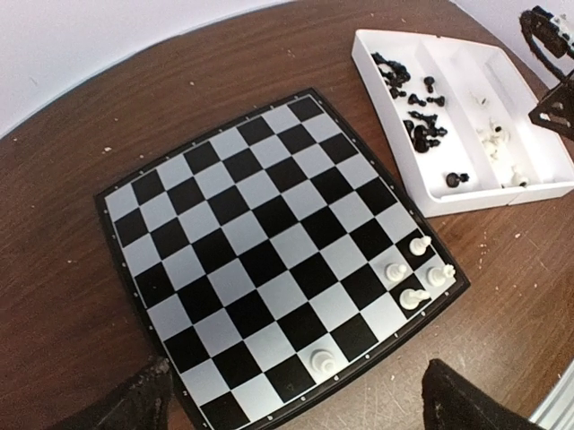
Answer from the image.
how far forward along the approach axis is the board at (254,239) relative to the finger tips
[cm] 17.2
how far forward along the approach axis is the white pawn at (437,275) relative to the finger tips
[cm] 14.6
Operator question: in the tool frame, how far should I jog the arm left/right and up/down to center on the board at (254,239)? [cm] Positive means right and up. [-3.9, -3.5]
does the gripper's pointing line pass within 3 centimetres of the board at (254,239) No.
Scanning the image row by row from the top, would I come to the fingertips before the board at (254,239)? No.
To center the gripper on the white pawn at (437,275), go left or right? right
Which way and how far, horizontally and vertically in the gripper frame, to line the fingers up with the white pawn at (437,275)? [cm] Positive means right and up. [12.4, -5.8]
